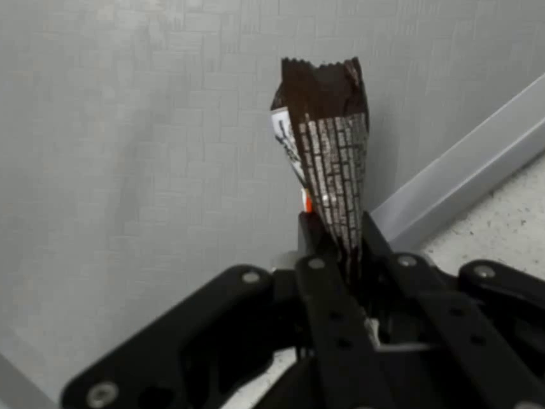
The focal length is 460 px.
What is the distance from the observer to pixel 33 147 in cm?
22.4

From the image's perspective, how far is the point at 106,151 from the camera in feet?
0.728

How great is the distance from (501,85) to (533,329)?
4.95 inches

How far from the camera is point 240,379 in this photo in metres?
0.119

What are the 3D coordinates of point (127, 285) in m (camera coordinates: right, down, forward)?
(-0.077, 0.043, 0.243)

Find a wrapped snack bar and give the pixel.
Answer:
(332, 137)

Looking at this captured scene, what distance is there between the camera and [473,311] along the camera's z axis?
99mm

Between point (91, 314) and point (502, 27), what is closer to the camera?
point (502, 27)

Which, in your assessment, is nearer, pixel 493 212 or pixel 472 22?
pixel 472 22

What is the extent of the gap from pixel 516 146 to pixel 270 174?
4.14 inches

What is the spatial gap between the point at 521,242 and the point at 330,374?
0.593ft

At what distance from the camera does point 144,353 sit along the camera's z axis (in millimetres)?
93

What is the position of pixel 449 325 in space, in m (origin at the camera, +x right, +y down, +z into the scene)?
(0.035, 0.024, 0.094)

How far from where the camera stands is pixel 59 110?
21.8cm

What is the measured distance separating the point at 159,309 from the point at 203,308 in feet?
0.487

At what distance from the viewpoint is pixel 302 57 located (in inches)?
8.05

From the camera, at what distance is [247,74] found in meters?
0.208

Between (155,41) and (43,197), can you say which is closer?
(155,41)
